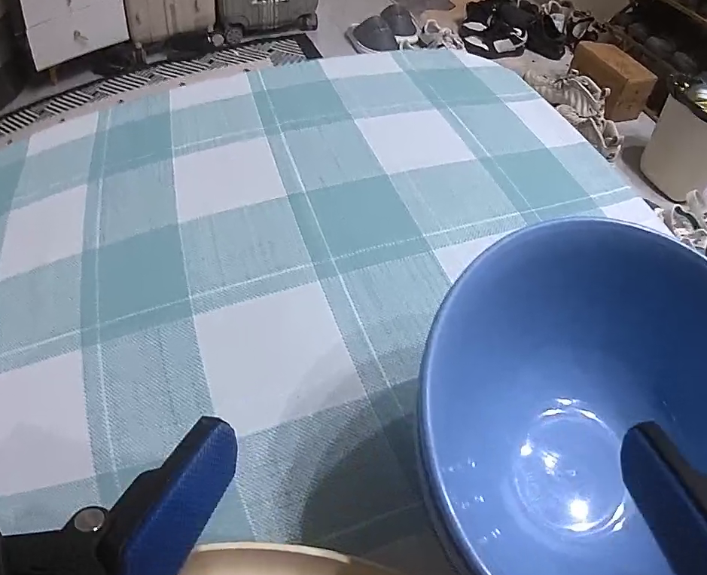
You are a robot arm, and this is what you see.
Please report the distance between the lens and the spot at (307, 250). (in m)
0.348m

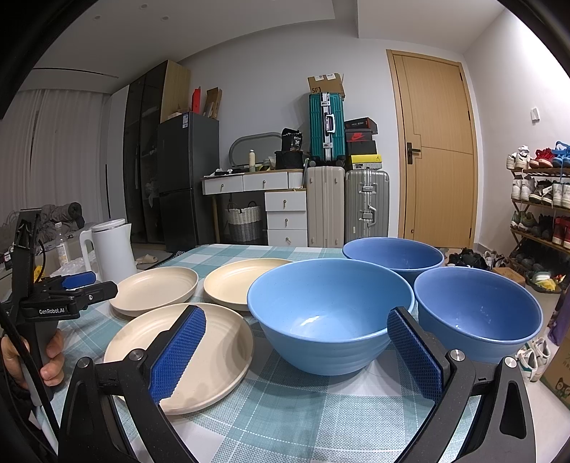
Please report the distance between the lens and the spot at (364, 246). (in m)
0.435m

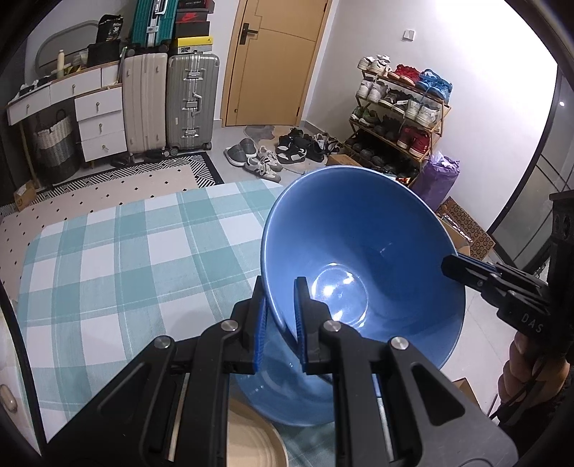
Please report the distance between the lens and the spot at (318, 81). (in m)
2.530m

